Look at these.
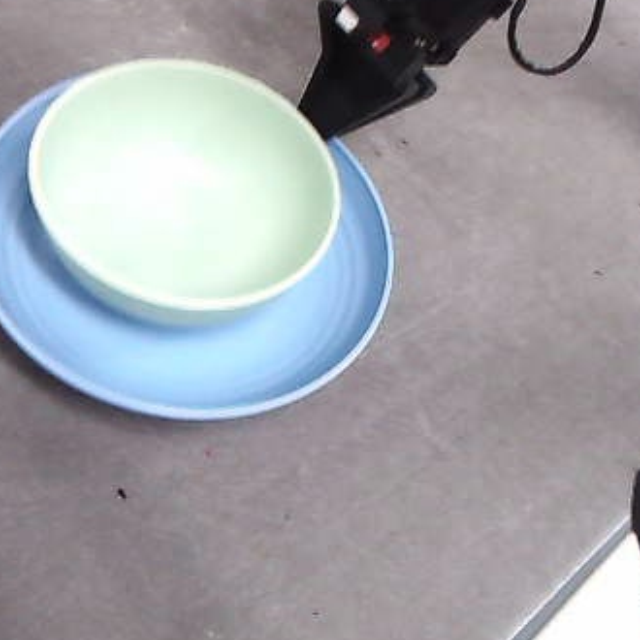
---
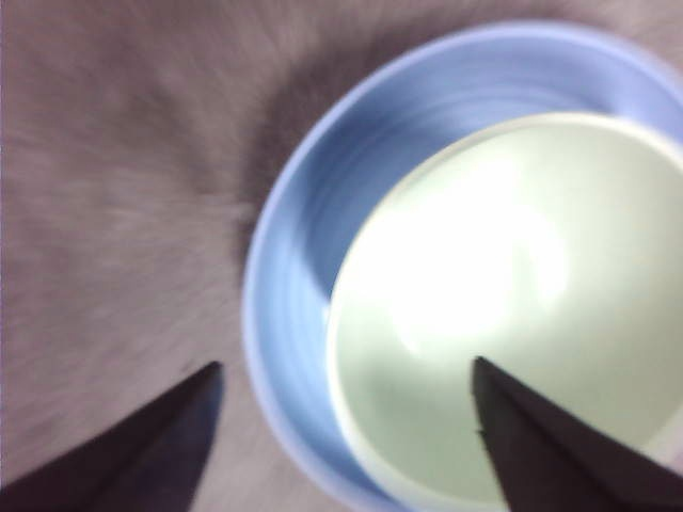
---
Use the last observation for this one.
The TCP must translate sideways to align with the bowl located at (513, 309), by 2.7 inches right.
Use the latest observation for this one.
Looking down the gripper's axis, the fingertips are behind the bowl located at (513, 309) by 3.2 inches.
